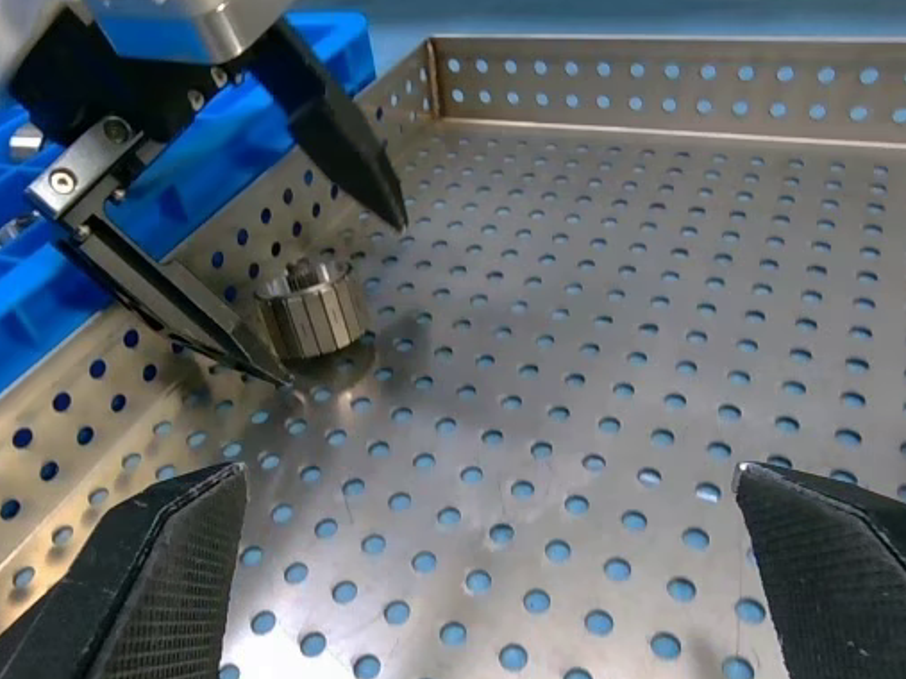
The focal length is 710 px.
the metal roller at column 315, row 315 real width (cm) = 3
